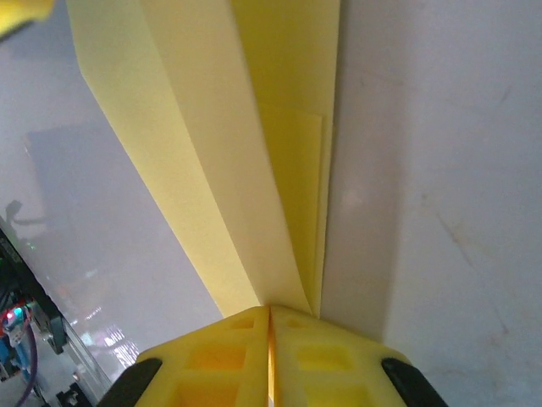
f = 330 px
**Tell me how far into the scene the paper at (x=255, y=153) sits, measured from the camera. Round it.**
Roughly 8 centimetres.

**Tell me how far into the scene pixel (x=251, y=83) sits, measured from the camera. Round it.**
Roughly 7 centimetres.

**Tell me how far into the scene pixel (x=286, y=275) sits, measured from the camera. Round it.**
Roughly 8 centimetres.

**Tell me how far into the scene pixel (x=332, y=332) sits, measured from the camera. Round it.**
Roughly 7 centimetres.

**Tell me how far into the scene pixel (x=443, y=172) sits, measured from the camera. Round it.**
Roughly 5 centimetres.

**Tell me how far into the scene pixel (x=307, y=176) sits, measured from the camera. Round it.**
Roughly 7 centimetres.

